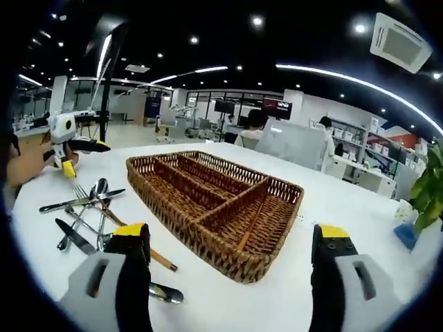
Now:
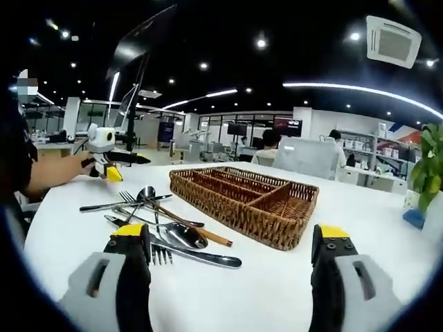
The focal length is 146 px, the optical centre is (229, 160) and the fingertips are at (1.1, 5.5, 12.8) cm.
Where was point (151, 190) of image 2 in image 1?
[103, 185]
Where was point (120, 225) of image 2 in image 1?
[66, 231]
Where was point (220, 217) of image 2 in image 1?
[169, 225]
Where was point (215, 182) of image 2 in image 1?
[175, 175]
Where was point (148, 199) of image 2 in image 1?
[98, 197]
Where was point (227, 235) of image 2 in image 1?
[172, 253]
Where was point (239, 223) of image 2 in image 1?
[189, 239]
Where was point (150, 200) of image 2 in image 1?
[99, 198]
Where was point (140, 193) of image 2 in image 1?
[93, 188]
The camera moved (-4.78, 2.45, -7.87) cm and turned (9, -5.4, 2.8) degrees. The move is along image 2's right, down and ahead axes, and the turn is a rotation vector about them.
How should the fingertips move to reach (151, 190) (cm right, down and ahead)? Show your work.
Match in image 1: (103, 185)
Lens distortion: too large to triangulate
Estimated depth ~ 30.4 cm
Right of the camera ~ -18.1 cm
Down from the camera ~ 7.0 cm
Offset = (right, down, depth) - fingertips = (-18.1, 7.0, 30.4) - (1.1, 5.5, 12.8) = (-19.2, 1.5, 17.6) cm
Between the fingers? no
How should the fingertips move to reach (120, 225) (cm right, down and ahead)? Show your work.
Match in image 1: (66, 231)
Lens distortion: too large to triangulate
Estimated depth ~ 16.6 cm
Right of the camera ~ -17.1 cm
Down from the camera ~ 10.2 cm
Offset = (right, down, depth) - fingertips = (-17.1, 10.2, 16.6) - (1.1, 5.5, 12.8) = (-18.2, 4.7, 3.8) cm
Between the fingers? no
